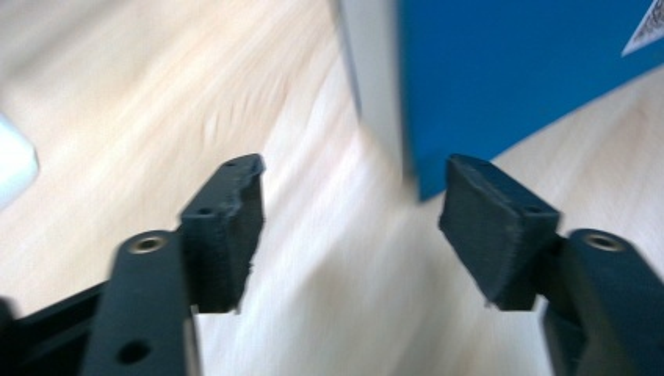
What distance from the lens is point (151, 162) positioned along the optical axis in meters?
0.167

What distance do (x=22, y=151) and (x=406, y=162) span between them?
0.697 ft

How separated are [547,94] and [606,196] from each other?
40 millimetres

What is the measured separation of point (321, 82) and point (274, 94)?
25 millimetres

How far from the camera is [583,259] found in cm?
6.2

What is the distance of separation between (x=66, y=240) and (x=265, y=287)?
102mm

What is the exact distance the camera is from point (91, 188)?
0.166 metres

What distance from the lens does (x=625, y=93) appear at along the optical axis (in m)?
0.131

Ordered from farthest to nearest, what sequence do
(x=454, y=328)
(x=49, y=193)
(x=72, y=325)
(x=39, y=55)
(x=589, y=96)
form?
(x=39, y=55)
(x=49, y=193)
(x=589, y=96)
(x=454, y=328)
(x=72, y=325)

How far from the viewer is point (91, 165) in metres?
0.174

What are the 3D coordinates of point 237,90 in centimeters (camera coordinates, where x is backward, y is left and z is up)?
(-17.9, 5.0, 5.2)

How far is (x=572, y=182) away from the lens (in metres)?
0.118

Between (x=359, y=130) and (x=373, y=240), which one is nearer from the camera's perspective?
(x=373, y=240)

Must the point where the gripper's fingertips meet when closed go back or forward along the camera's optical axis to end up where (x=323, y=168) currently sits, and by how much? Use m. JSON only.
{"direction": "forward", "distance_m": 0.032}

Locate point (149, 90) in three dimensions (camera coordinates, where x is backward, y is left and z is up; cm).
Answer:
(-19.6, 10.6, 5.7)

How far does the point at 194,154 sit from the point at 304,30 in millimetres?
94

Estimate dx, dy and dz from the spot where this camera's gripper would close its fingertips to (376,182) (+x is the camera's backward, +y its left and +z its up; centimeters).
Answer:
(-2.3, -0.8, 0.4)

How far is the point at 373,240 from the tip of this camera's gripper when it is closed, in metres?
0.021

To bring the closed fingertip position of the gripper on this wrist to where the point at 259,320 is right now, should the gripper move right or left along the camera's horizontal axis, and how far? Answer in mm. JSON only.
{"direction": "left", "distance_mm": 35}

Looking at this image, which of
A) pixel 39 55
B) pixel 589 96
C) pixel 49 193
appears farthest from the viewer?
pixel 39 55

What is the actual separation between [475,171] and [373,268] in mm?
50

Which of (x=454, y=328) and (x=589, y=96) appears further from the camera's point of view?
(x=589, y=96)

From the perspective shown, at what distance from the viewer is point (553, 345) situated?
2.60 inches

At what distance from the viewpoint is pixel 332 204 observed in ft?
0.439

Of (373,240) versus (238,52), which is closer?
(373,240)

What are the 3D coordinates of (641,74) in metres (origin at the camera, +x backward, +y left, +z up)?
(-0.132, -0.121, 0.044)

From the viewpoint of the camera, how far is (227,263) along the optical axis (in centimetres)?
7.5
